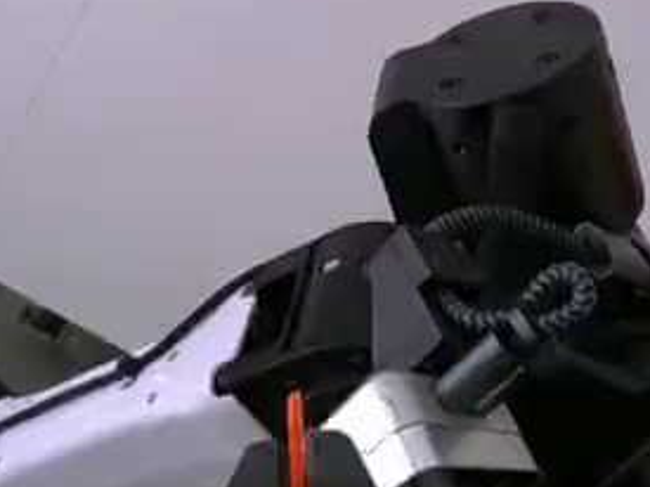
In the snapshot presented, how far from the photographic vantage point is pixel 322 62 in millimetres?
894

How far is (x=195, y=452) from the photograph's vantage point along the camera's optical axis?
0.349 m

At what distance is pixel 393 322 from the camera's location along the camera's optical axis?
20.3 centimetres

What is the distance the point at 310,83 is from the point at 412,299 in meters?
0.720

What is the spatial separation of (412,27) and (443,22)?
1.18 inches

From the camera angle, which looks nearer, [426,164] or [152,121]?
[426,164]

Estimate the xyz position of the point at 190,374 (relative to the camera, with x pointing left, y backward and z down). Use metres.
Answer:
(0.050, -0.345, 0.048)

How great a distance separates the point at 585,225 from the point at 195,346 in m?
0.167

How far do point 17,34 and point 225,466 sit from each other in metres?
0.658

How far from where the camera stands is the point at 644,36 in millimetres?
894

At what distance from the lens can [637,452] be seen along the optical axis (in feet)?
0.718

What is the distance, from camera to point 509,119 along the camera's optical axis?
24.2cm

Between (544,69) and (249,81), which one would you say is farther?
(249,81)

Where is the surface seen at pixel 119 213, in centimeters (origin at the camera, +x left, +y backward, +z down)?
(20.8, -93.4, -3.0)

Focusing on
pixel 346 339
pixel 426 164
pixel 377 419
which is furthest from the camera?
pixel 346 339

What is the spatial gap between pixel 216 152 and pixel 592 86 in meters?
0.697

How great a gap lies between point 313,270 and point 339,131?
1.932 feet

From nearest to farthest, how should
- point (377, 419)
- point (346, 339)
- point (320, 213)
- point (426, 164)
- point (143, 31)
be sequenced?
1. point (377, 419)
2. point (426, 164)
3. point (346, 339)
4. point (143, 31)
5. point (320, 213)

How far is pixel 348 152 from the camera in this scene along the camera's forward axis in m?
0.921

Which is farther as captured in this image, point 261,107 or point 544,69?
point 261,107

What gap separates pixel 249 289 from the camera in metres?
0.361

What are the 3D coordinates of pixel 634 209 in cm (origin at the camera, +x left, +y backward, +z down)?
(-8.9, -26.9, -1.0)

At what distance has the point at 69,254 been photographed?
0.945 meters
